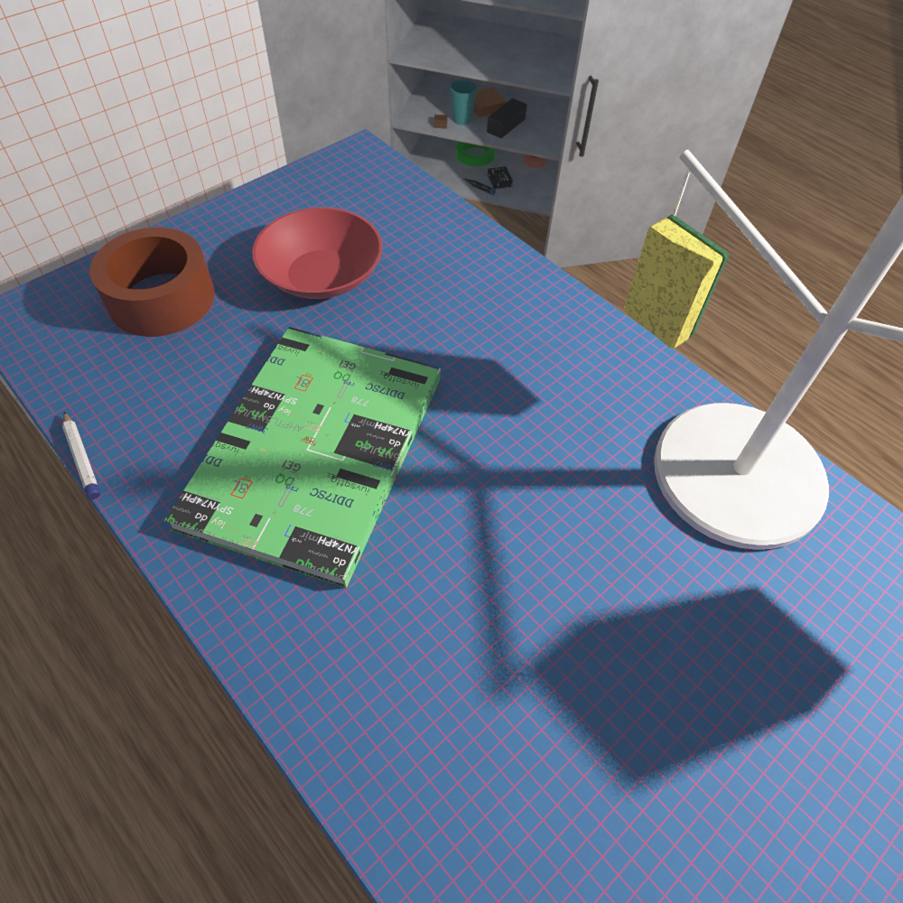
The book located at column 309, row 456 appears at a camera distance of 61.2 centimetres.
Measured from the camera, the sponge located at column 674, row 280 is 53.9 centimetres away.
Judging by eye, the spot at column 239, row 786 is 112.5 centimetres from the camera.
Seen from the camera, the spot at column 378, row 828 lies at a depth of 46.8 centimetres.
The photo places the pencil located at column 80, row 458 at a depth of 61.3 centimetres.
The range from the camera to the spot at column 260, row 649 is 53.3 centimetres.
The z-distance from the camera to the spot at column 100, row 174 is 97.7 centimetres.
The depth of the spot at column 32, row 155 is 90.3 centimetres.
